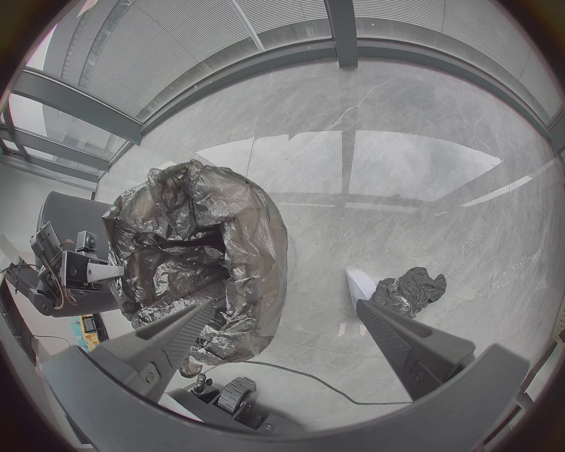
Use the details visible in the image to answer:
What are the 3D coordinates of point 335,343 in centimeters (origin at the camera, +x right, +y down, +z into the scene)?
(12.5, 27.1, 28.7)

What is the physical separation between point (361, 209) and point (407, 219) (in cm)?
10.4

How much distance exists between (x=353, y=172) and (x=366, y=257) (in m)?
0.190

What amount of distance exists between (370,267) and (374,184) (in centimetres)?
18.2

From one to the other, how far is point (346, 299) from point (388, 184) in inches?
10.57

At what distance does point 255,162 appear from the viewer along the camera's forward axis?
0.412 metres

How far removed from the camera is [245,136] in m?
0.439

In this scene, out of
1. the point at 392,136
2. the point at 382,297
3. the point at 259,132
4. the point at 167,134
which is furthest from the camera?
the point at 167,134

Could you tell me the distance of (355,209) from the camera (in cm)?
31.1

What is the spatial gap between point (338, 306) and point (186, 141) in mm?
833

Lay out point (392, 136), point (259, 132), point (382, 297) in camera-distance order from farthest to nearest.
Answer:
point (259, 132)
point (392, 136)
point (382, 297)

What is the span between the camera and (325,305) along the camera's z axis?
0.309 m

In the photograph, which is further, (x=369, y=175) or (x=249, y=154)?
(x=249, y=154)

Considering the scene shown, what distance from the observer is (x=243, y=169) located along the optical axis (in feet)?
1.392

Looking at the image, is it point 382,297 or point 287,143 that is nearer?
point 382,297

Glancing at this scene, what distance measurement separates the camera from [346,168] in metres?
0.325

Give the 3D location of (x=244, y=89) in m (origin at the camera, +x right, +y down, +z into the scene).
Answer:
(-0.152, -0.564, 0.482)

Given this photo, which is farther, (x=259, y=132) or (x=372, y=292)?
(x=259, y=132)

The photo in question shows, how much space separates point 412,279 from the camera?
210mm

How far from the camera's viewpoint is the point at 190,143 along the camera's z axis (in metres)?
0.545

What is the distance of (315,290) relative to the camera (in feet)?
1.055

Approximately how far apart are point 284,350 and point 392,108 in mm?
705

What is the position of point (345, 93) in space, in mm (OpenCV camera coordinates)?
(187, -395, 340)
